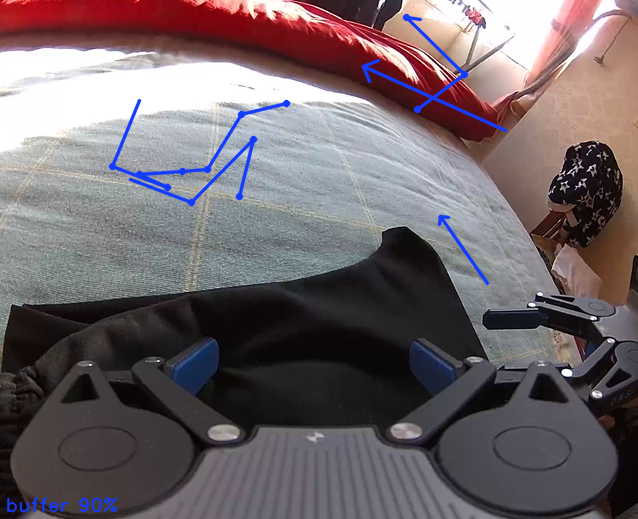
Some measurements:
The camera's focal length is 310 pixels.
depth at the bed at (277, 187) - 28cm.
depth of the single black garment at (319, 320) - 17cm.
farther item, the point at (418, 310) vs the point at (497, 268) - The point at (497, 268).
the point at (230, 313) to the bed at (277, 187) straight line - 15cm.
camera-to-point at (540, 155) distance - 137cm.
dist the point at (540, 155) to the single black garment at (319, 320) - 185cm.
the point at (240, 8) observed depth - 44cm.
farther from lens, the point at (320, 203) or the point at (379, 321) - The point at (320, 203).
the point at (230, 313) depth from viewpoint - 15cm.
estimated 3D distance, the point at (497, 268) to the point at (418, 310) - 26cm.
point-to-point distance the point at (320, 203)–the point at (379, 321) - 13cm.
